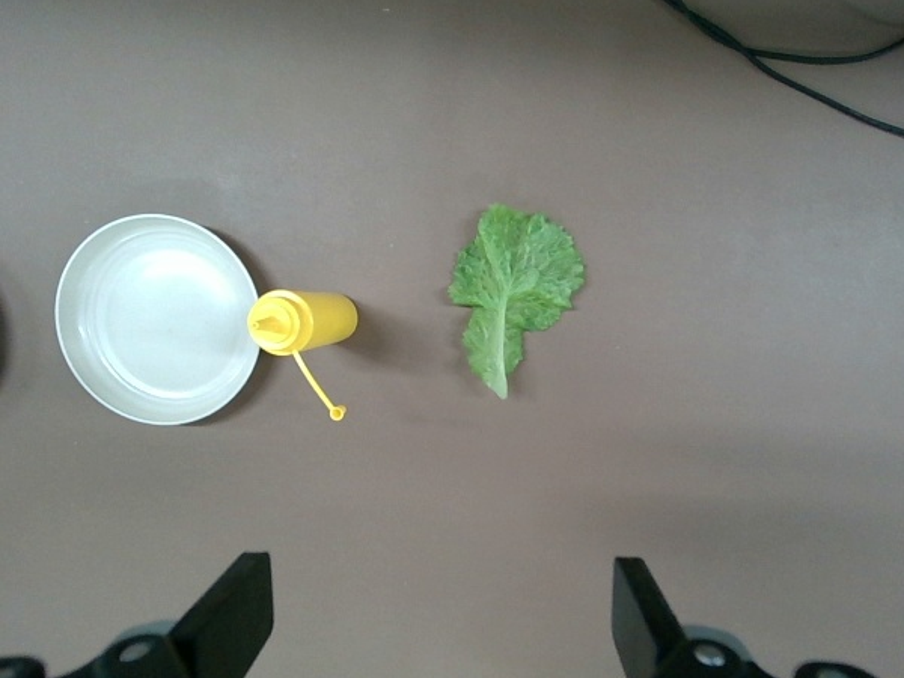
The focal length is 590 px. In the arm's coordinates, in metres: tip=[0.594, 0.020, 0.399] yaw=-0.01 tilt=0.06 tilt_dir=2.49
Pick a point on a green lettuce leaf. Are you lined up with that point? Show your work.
Green lettuce leaf: pixel (517, 276)
Spot straight below the gripper: (489, 389)
Error right in the picture ~ 0.026 m
Error up in the picture ~ 0.103 m
Picture right, in the arm's axes = (cos(yaw), sin(yaw)) = (cos(-0.01), sin(-0.01)) = (1.000, -0.010)
Picture up, in the arm's axes = (-sin(yaw), cos(yaw)) = (0.010, 1.000)
Move = error right * picture right + error up * picture up = 0.026 * (1.000, -0.010) + 0.103 * (0.010, 1.000) = (0.027, 0.103) m
New position = tip + move = (0.594, 0.020) + (0.027, 0.103) = (0.621, 0.123) m
Distance to move = sqrt(0.027**2 + 0.103**2) = 0.106 m
Lined up (within 0.02 m)? 0.106 >= 0.02, so no
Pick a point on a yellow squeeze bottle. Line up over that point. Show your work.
Yellow squeeze bottle: pixel (290, 321)
Spot straight below the gripper: (489, 389)
Error right in the picture ~ -0.138 m
Error up in the picture ~ 0.066 m
Picture right, in the arm's axes = (cos(yaw), sin(yaw)) = (cos(-0.01), sin(-0.01)) = (1.000, -0.010)
Picture up, in the arm's axes = (-sin(yaw), cos(yaw)) = (0.010, 1.000)
Move = error right * picture right + error up * picture up = -0.138 * (1.000, -0.010) + 0.066 * (0.010, 1.000) = (-0.137, 0.067) m
New position = tip + move = (0.594, 0.020) + (-0.137, 0.067) = (0.457, 0.087) m
Distance to move = sqrt((-0.137)**2 + 0.067**2) = 0.153 m
Already lined up (within 0.02 m)? 0.153 >= 0.02, so no
